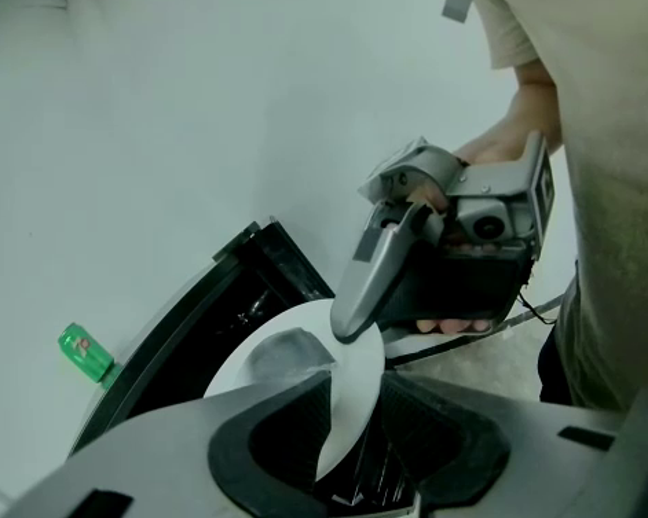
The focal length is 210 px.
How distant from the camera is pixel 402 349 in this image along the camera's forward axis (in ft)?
3.166

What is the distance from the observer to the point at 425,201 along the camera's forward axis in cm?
13.3

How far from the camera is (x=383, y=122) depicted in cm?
51.1

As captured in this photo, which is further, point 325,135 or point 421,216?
point 325,135

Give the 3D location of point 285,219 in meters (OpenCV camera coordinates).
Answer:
(-0.124, -0.128, 0.670)

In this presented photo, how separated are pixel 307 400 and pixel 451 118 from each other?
0.702m

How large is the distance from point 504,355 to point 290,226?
1.103m

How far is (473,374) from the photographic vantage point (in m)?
0.739

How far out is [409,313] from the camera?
127 mm

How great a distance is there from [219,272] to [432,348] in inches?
41.40

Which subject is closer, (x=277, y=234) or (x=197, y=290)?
(x=197, y=290)

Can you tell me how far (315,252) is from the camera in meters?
0.702

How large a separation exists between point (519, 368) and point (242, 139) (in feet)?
4.602

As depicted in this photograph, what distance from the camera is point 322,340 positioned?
142 millimetres

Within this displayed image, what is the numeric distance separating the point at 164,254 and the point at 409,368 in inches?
49.60

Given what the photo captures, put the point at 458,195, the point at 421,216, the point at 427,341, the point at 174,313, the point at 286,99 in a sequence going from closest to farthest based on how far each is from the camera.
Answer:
the point at 458,195
the point at 421,216
the point at 174,313
the point at 286,99
the point at 427,341

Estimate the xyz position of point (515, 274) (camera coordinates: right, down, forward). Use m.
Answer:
(0.116, 0.008, 0.096)

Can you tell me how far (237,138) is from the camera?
58.0 centimetres

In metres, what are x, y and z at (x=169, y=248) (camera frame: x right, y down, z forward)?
(-0.593, -0.049, 0.727)

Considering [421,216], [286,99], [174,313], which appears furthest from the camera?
[286,99]

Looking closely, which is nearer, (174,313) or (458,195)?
(458,195)

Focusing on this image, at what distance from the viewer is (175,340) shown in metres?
0.206

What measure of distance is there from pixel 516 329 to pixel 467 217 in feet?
3.759
